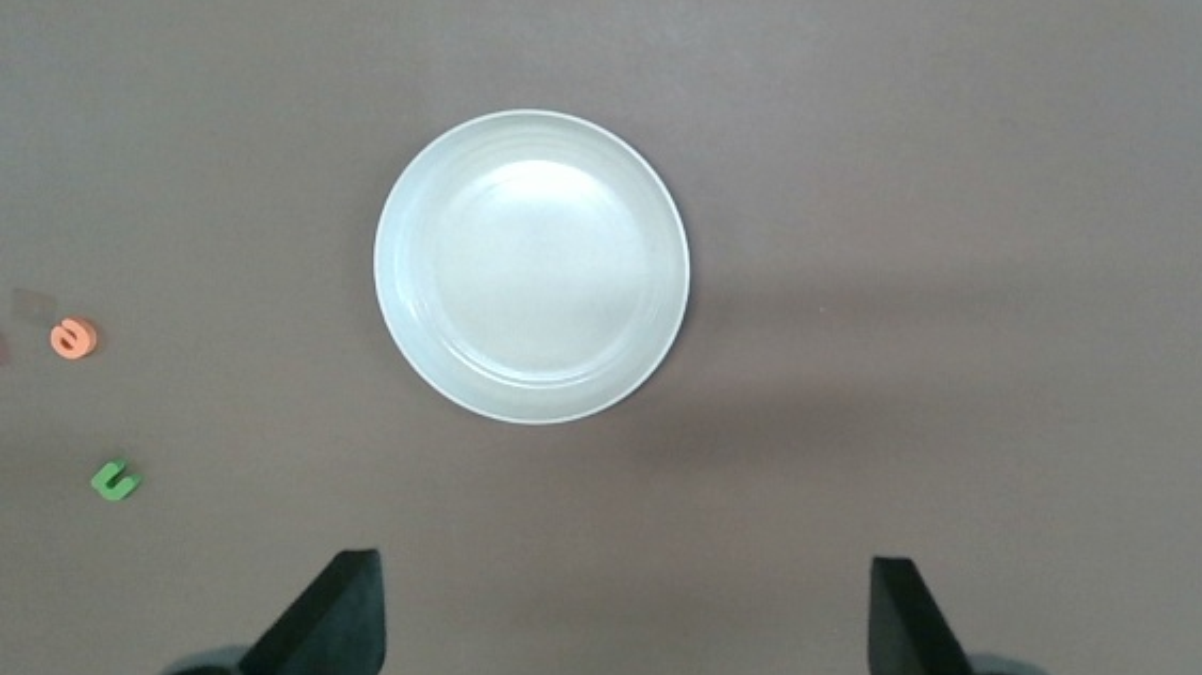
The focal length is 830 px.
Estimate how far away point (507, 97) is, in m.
0.53
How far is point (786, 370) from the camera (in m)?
0.55
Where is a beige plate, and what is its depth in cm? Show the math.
Pixel: (534, 263)
Opposite edges: (374, 268), (690, 268)
Span in pixels = 690 - 374 = 316 px
Physical span: about 20.0 cm
Distance from the camera = focal length * physical span / span in pixels = 830 * 20.0 / 316 = 52.5 cm
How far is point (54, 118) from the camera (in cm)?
53.4
